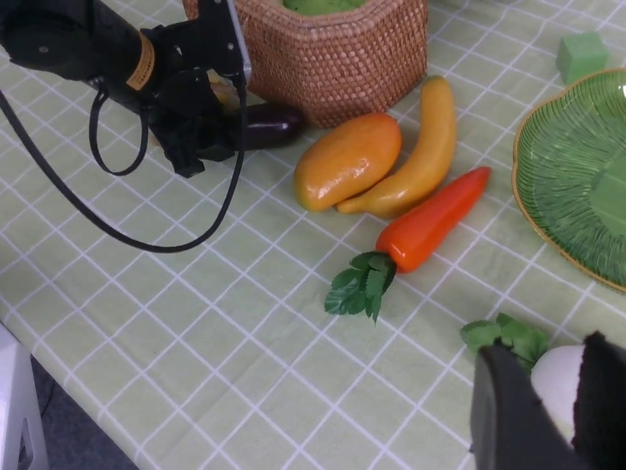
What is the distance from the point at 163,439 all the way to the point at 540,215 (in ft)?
1.183

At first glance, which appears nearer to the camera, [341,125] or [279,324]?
[279,324]

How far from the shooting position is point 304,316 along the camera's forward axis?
19.74 inches

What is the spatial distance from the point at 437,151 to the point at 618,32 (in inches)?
10.97

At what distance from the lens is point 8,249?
1.947ft

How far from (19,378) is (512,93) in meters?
0.555

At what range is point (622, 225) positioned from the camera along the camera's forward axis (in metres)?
0.507

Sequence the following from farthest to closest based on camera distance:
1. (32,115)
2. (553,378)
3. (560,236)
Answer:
(32,115) → (560,236) → (553,378)

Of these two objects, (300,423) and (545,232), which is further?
(545,232)

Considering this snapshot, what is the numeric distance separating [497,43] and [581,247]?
28.6 centimetres

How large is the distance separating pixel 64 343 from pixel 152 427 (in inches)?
4.82

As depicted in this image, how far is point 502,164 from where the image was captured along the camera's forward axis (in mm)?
567

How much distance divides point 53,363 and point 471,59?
0.524 metres

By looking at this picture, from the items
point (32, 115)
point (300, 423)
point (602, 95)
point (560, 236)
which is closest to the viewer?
point (300, 423)

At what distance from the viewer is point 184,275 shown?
1.784 feet

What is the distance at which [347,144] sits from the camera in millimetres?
540

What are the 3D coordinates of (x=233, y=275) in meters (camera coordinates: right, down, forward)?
(-0.072, 0.037, 0.536)

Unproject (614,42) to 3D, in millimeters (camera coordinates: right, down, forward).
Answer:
(322, -205, 639)

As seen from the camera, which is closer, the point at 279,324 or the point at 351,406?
the point at 351,406

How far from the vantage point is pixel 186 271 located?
1.793ft

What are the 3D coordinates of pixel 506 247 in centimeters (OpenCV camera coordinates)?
(16.7, 1.1, 51.2)

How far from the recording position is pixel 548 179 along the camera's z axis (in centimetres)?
53.6

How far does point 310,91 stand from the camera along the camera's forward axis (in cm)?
58.1
